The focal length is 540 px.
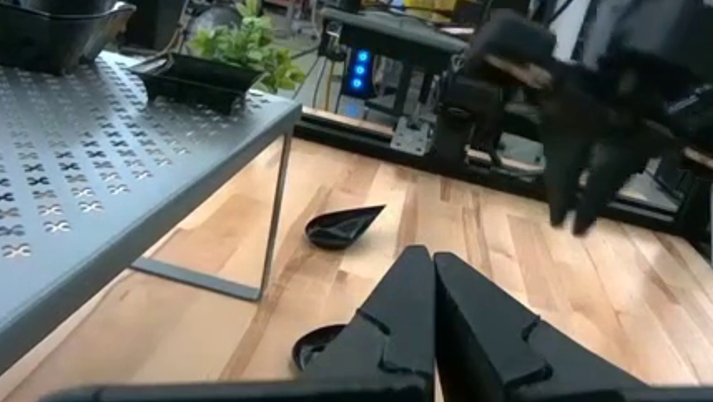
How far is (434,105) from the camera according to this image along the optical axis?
0.761 meters

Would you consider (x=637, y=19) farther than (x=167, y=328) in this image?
No

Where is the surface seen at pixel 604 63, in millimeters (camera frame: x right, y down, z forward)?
(145, -80, 303)

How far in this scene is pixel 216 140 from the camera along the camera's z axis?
0.830ft

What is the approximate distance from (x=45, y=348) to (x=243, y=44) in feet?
1.395

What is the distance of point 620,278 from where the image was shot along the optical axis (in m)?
0.569

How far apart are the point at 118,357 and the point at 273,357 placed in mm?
94

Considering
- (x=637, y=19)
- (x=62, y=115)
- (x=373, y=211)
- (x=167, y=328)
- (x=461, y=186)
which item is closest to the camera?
(x=62, y=115)

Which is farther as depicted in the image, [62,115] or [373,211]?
[373,211]

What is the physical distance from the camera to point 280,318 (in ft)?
1.334

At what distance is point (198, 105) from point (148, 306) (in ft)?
0.550

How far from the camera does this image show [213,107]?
0.979ft

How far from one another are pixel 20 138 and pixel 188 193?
0.066 metres

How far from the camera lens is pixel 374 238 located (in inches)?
21.39

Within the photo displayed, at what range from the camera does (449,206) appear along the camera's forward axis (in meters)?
0.648

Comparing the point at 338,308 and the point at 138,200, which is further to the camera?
the point at 338,308

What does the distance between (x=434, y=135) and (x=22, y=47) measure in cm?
54.0

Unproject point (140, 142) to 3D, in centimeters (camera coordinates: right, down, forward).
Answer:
(-9.0, -2.5, 22.9)

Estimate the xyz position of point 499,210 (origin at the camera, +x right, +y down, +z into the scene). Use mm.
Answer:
(182, 11, 675)

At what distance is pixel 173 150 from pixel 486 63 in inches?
7.80

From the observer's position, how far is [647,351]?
1.488ft

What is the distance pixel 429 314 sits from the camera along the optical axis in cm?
7.8

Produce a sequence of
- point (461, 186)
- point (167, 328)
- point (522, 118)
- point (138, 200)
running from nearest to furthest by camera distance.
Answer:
point (138, 200) → point (167, 328) → point (461, 186) → point (522, 118)
